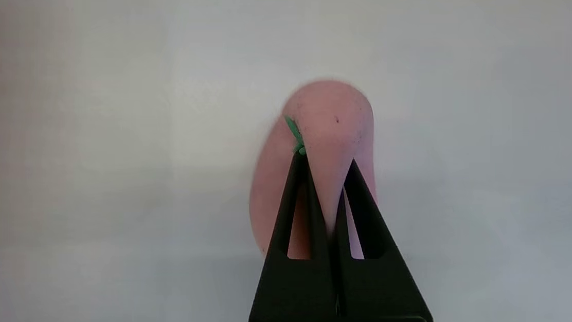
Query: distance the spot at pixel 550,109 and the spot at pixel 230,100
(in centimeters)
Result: I get 20.5 cm.
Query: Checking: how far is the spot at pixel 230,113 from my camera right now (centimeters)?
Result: About 19.8 cm from the camera.
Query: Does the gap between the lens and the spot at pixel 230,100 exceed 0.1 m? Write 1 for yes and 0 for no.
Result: 1
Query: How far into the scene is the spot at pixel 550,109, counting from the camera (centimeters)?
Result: 21.3 cm or so.
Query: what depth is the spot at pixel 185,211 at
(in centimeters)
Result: The depth is 19.5 cm.
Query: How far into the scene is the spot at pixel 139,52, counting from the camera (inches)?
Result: 7.6 in, roughly.
